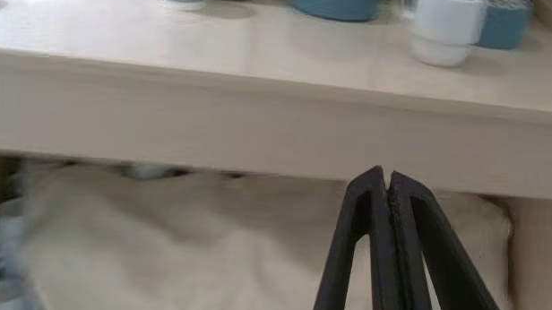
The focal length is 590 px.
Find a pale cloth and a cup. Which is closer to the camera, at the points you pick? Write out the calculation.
Pale cloth: at (175, 262), depth: about 80.9 cm
Cup: at (441, 7), depth: about 60.5 cm
Comparison: 60.5 < 80.9
Closer: cup
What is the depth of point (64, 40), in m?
0.547
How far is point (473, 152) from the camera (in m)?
0.606
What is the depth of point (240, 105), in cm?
55.9
